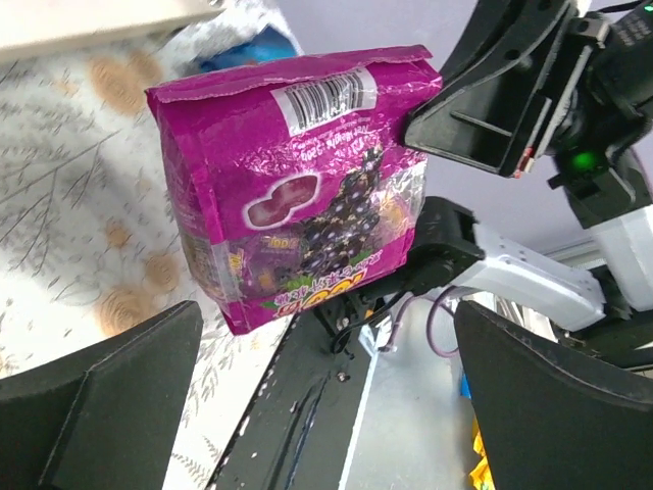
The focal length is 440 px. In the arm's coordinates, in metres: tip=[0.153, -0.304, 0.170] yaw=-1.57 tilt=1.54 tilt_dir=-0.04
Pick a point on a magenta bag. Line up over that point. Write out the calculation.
Magenta bag: pixel (296, 178)
Going straight down, the gripper lands at: (68, 393)
Offset right in the image ~ -0.002 m
Offset up in the image ~ 0.071 m
Image right, in the arm's axes = (cos(yaw), sin(yaw)) = (cos(-1.57), sin(-1.57)) = (0.001, -1.000)
Image up, in the arm's axes = (-sin(yaw), cos(yaw)) = (1.000, 0.001)
Move = offset right * image right + offset up * image up = -0.002 * (0.001, -1.000) + 0.071 * (1.000, 0.001) = (0.071, 0.002) m
New position = tip + move = (0.153, -0.304) + (0.071, 0.002) = (0.224, -0.302) m
Length of the move = sqrt(0.071**2 + 0.002**2) = 0.071 m
Already lined up (within 0.02 m)? 0.071 >= 0.02, so no
